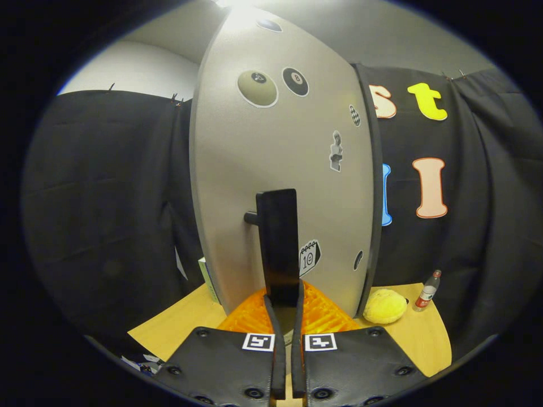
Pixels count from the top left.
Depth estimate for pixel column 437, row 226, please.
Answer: 54.7 centimeters.
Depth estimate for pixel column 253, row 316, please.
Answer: 9.0 centimeters.
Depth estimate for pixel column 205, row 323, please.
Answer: 53.0 centimeters.
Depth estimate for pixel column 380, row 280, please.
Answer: 67.9 centimeters.
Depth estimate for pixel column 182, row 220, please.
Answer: 99.2 centimeters.
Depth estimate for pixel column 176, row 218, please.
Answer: 100.9 centimeters.
